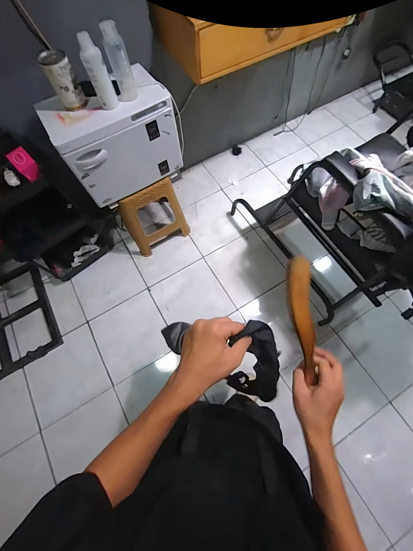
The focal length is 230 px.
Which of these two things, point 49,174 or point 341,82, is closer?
point 49,174

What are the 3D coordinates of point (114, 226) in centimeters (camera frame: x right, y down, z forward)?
(-61.2, -32.8, 151.3)

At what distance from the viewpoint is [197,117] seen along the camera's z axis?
4.734ft

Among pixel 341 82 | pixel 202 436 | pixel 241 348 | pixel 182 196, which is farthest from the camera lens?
pixel 341 82

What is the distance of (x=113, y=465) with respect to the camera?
27.1 centimetres

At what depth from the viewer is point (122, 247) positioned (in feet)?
5.086

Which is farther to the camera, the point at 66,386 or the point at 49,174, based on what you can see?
the point at 66,386

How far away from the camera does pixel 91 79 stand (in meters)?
0.744

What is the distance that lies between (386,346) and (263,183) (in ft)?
4.165

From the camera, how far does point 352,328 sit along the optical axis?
4.218ft

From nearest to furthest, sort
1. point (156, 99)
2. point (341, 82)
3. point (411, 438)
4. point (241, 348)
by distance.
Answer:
point (241, 348) < point (156, 99) < point (411, 438) < point (341, 82)

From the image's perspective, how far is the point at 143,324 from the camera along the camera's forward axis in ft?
4.419

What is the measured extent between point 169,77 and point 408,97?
6.079 feet

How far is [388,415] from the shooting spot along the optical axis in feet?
3.744

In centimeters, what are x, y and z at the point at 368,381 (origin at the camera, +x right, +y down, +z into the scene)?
(85.1, 55.7, 118.8)

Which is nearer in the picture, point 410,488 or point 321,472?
point 321,472

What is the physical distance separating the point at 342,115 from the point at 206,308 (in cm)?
193.9

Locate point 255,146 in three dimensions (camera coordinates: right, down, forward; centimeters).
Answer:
(38.9, -102.5, 180.3)

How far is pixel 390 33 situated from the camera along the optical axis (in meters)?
1.688

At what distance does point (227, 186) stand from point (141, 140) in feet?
2.857

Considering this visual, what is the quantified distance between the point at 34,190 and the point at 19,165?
0.324 ft

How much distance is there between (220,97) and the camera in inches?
56.12

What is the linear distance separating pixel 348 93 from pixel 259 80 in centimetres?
106.1
